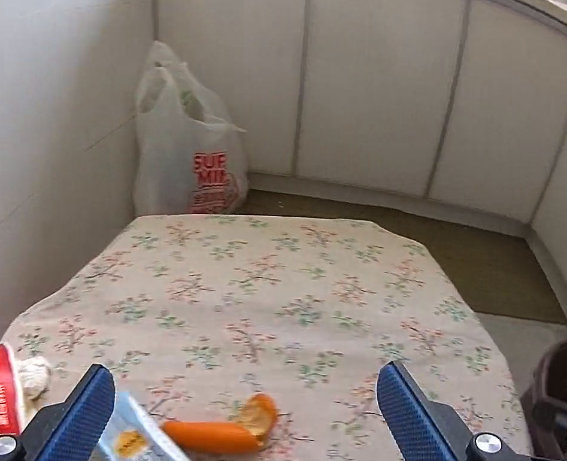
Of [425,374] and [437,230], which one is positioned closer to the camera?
[425,374]

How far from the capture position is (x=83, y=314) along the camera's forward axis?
1.244ft

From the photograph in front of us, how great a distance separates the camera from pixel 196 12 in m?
0.819

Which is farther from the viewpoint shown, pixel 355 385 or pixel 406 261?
pixel 406 261

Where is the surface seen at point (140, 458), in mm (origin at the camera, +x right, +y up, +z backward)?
(-107, -173, -228)

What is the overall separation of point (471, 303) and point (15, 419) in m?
0.928

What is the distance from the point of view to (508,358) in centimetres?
69.0

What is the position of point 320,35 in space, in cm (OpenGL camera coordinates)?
(10.2, 49.1, -83.3)

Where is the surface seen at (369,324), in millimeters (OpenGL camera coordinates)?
(101, -106, -409)

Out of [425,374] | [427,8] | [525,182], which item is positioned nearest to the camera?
[425,374]

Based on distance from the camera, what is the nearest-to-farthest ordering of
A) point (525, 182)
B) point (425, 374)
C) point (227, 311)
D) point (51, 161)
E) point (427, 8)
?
point (425, 374), point (227, 311), point (51, 161), point (427, 8), point (525, 182)

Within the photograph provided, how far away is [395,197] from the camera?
1090mm

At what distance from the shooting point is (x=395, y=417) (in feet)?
0.307

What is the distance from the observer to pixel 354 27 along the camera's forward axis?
31.94 inches

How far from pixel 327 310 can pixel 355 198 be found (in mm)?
735

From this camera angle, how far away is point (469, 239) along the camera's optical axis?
1057 millimetres

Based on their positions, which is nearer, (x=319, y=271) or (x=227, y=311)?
(x=227, y=311)

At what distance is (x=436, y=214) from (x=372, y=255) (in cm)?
69.3

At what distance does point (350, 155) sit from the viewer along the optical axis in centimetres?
101.7

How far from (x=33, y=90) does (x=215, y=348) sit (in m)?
0.509

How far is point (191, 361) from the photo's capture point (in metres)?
0.347

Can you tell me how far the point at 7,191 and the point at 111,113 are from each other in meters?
0.344

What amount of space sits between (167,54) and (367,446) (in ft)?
2.858
